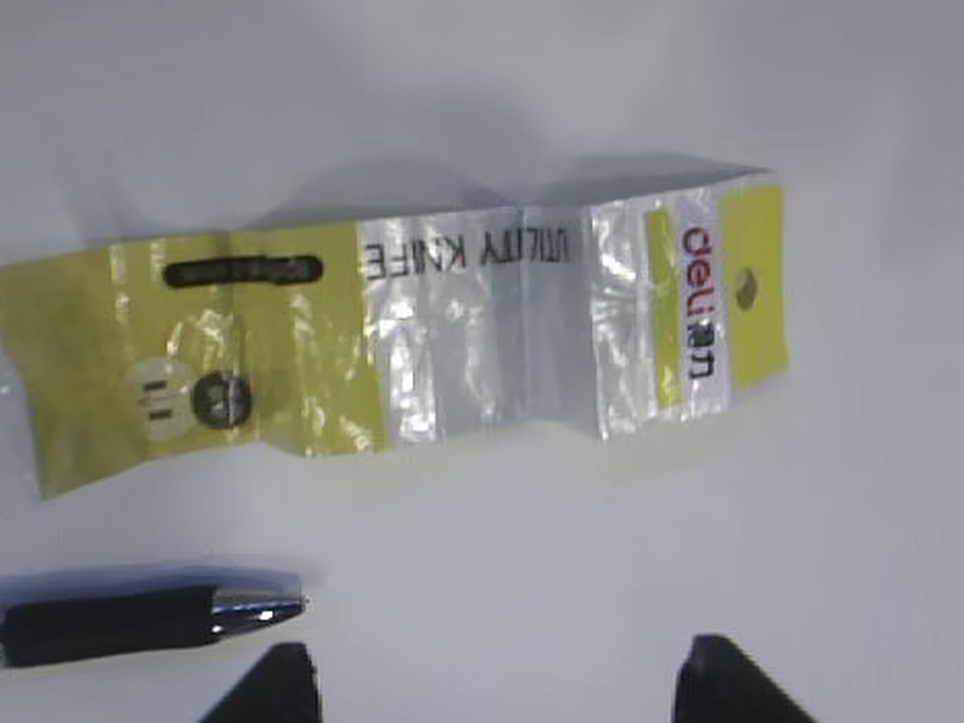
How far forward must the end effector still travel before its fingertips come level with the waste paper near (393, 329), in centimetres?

Around 6.5 cm.

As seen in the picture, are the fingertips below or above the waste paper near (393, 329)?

Below.

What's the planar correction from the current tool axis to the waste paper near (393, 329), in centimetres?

Left: 1.5 cm / up: 2.2 cm.

